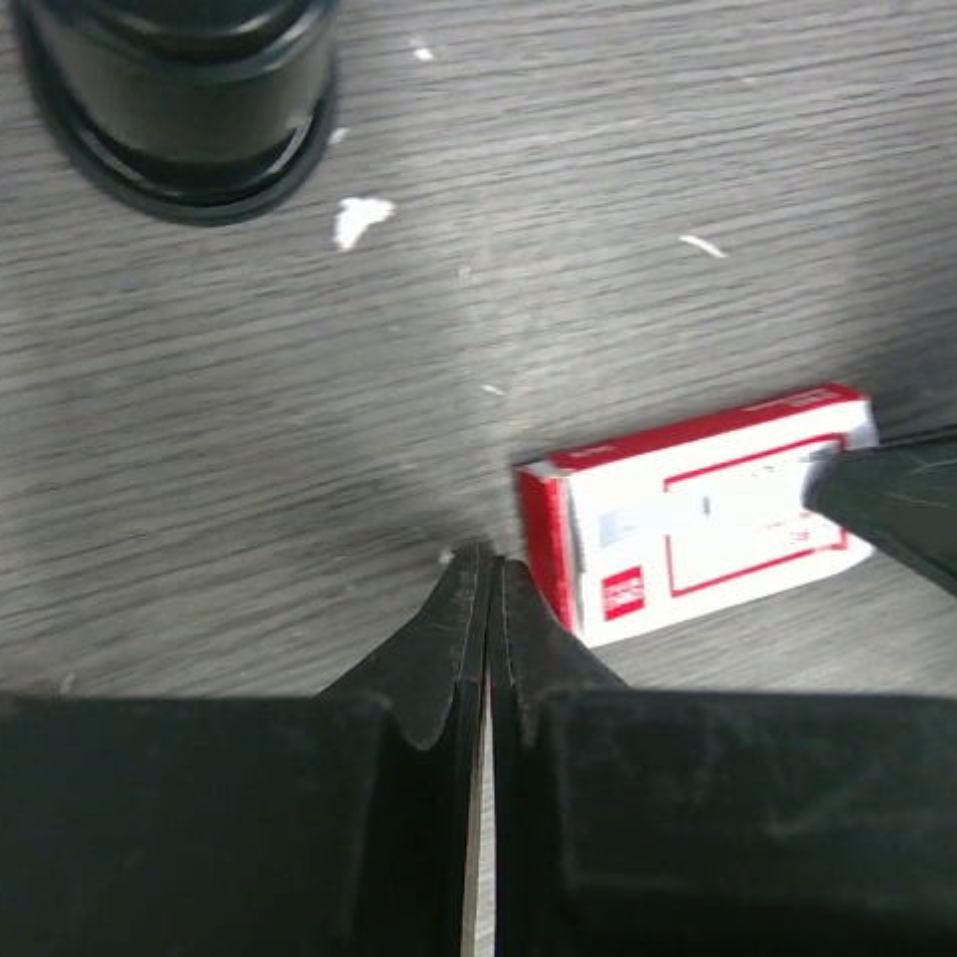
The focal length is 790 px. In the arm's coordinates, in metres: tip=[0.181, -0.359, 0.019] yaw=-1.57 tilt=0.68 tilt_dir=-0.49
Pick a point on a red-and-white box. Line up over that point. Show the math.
Red-and-white box: pixel (676, 523)
Going straight down, the gripper lands at: (477, 562)
Offset right in the image ≈ 0.037 m
Offset up in the image ≈ 0.008 m
Image right, in the arm's axes = (cos(yaw), sin(yaw)) = (cos(-1.57), sin(-1.57)) = (0.001, -1.000)
Image up, in the arm's axes = (-sin(yaw), cos(yaw)) = (1.000, 0.001)
Move = offset right × image right + offset up × image up = 0.037 × (0.001, -1.000) + 0.008 × (1.000, 0.001) = (0.008, -0.037) m
Target = tip + move = (0.181, -0.359) + (0.008, -0.037) = (0.189, -0.396) m
Length of the move = √(0.008² + (-0.037)²) = 0.038 m
Lined up to begin with (within 0.02 m)? 0.038 ≥ 0.02, so no
